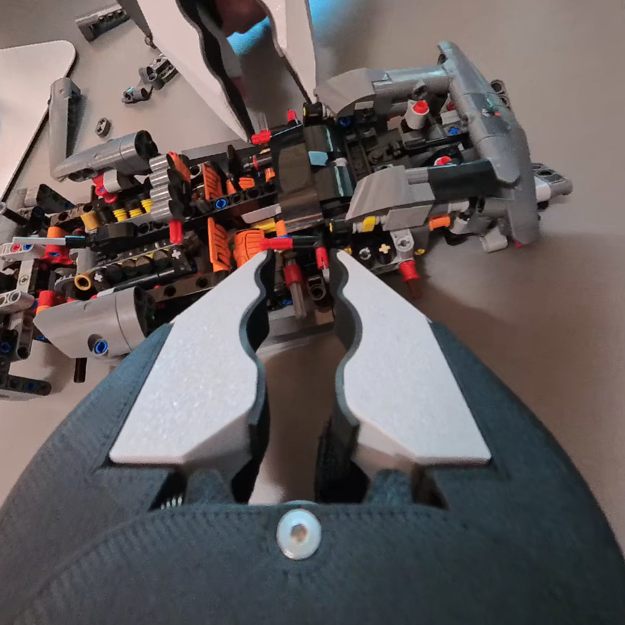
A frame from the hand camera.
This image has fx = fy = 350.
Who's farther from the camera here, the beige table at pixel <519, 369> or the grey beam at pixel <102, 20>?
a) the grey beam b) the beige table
a)
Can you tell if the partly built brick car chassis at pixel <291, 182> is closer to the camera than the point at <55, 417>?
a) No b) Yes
b)
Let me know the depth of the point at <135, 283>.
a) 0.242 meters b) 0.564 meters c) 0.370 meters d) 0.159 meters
d)
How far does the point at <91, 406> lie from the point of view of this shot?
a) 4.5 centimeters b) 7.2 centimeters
b)
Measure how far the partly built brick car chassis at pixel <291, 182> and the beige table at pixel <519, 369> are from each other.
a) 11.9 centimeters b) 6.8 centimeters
a)
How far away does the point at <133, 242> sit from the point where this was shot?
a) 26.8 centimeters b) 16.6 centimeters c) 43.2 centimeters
b)
